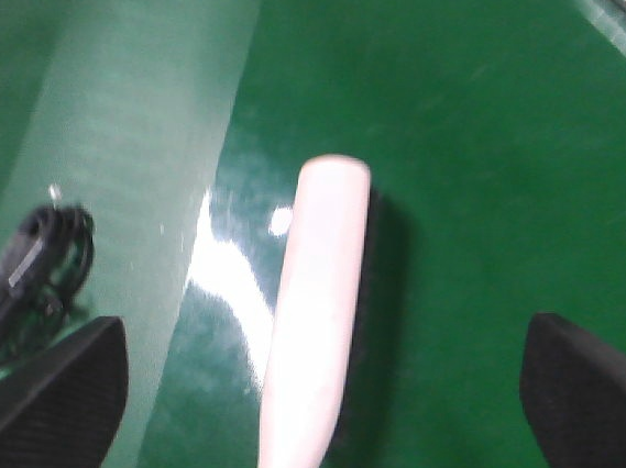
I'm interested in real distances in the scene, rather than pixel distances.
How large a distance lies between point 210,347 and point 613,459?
0.254 metres

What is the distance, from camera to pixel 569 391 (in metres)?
0.101

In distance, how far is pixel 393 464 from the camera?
280 mm

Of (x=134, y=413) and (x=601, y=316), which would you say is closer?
(x=601, y=316)

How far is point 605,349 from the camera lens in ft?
0.332

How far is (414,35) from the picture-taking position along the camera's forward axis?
0.351 metres

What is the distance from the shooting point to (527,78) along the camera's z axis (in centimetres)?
32.6

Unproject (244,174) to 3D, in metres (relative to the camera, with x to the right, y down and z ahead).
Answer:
(-0.043, -0.038, 0.345)

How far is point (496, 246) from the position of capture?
0.987ft

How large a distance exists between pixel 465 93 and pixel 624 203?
109 millimetres

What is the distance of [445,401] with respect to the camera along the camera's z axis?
0.284 m

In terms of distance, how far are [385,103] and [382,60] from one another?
32mm

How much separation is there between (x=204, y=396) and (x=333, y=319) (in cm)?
10.7

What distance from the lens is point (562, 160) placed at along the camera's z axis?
0.307m

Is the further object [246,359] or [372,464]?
[246,359]

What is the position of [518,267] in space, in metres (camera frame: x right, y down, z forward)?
(0.112, 0.018, 0.295)

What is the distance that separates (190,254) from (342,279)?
12.2 centimetres

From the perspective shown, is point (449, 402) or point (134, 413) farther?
point (134, 413)

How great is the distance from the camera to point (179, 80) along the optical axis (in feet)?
1.236

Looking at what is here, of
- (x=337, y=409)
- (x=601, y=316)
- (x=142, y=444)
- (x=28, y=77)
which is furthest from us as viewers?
(x=28, y=77)

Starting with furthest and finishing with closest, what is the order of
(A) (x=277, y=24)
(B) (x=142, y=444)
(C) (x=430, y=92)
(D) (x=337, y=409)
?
(A) (x=277, y=24) > (C) (x=430, y=92) > (B) (x=142, y=444) > (D) (x=337, y=409)

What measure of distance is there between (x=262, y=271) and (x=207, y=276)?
0.034 m

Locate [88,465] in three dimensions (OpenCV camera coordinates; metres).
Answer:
(-0.042, 0.043, 0.104)
